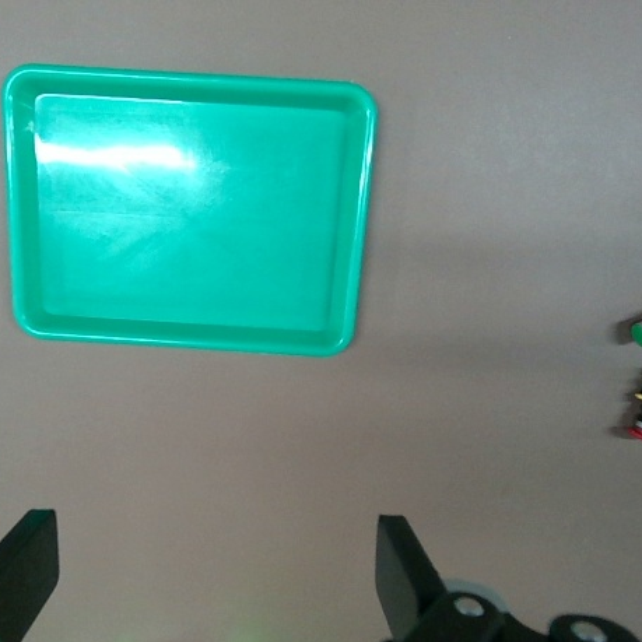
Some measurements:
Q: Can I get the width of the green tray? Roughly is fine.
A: 335 mm
